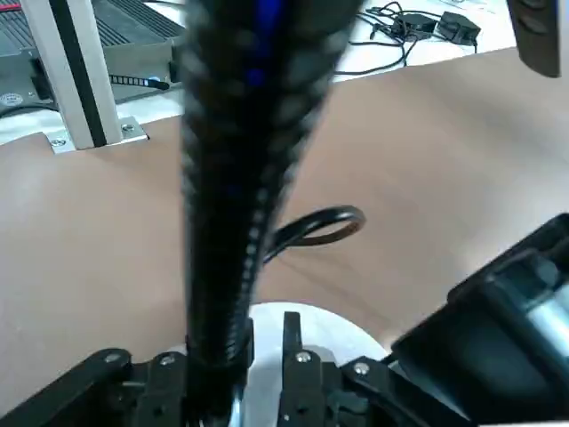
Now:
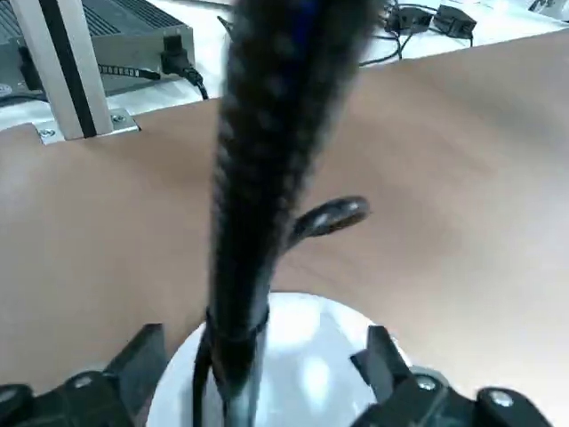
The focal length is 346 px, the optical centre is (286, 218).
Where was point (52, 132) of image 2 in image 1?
[63, 142]
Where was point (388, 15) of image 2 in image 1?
[392, 22]
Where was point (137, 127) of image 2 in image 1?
[146, 136]
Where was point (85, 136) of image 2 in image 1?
[95, 146]
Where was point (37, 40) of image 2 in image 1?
[50, 52]
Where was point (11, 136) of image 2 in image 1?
[23, 146]
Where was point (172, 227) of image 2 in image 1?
[181, 236]
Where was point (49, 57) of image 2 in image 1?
[62, 69]
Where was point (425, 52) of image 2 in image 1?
[428, 59]
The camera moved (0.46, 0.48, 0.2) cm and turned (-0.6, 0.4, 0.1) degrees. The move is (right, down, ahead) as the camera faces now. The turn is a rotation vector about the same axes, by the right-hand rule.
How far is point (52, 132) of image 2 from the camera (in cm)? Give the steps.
Same point in image 1: (63, 142)
Lens distortion: small
With the camera's turn undone = (63, 142) rotated by (0.6, -0.4, -0.1) degrees = (59, 138)
Disparity in x = 59 - 52 = 7 px, too small to triangulate
Depth by eye ≈ 29.8 cm
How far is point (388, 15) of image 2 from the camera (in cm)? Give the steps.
Same point in image 1: (392, 22)
Lens distortion: small
With the camera's turn undone = (392, 22) rotated by (0.6, -0.4, -0.1) degrees = (390, 17)
Disparity in x = 390 - 388 = 2 px, too small to triangulate
Depth by eye ≈ 72.9 cm
